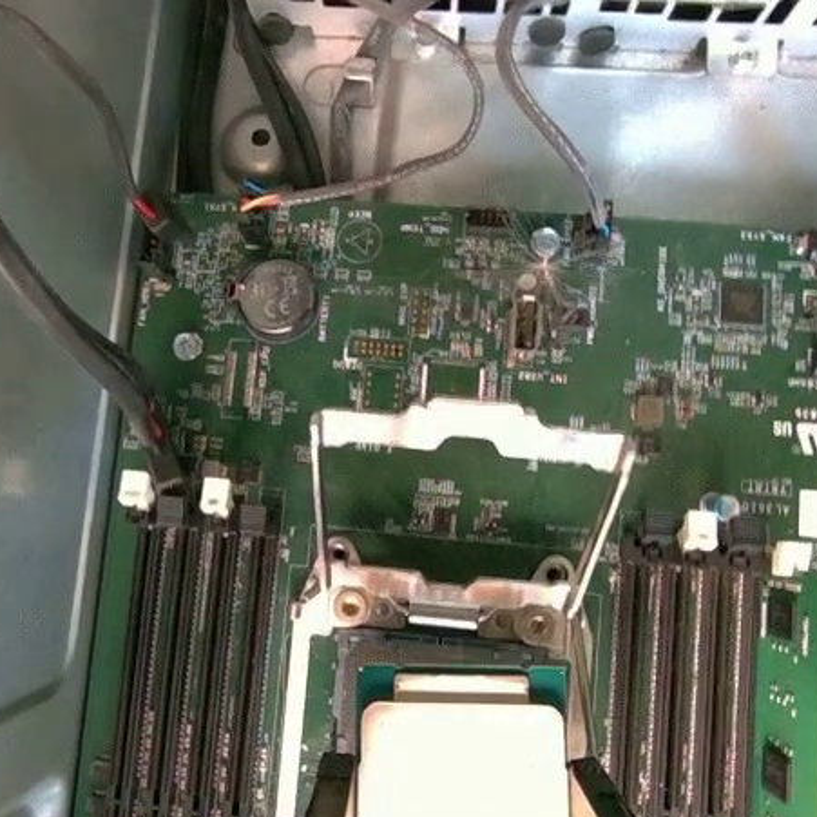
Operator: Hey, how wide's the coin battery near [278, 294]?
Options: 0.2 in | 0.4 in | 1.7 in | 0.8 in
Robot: 0.8 in
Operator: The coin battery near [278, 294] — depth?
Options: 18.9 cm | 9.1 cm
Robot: 18.9 cm
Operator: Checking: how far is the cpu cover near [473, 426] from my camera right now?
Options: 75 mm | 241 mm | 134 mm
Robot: 134 mm
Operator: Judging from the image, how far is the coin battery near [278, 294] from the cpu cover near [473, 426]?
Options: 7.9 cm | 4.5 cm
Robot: 7.9 cm
